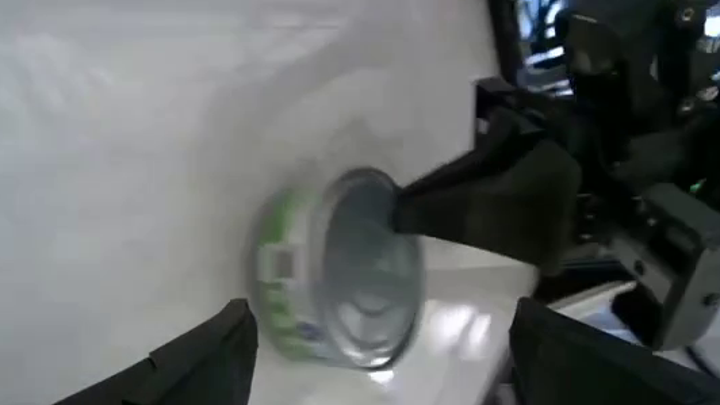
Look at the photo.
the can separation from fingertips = 68 mm
